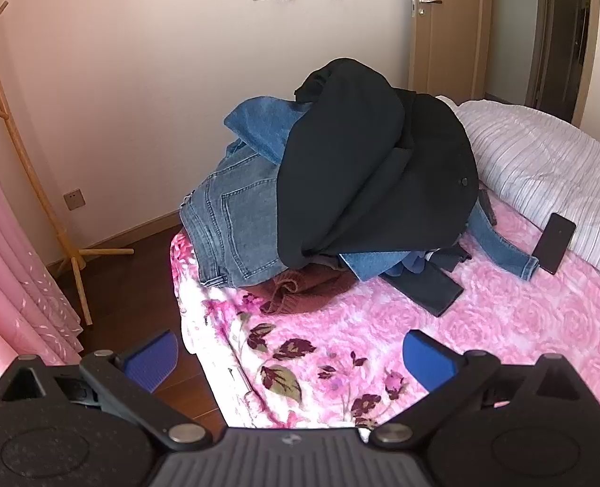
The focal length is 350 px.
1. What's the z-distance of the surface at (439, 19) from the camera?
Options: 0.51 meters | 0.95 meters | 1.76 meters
1.76 meters
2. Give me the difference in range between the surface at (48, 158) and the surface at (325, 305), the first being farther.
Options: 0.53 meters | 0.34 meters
0.53 meters
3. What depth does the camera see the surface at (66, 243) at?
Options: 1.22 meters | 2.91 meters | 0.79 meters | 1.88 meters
1.22 meters
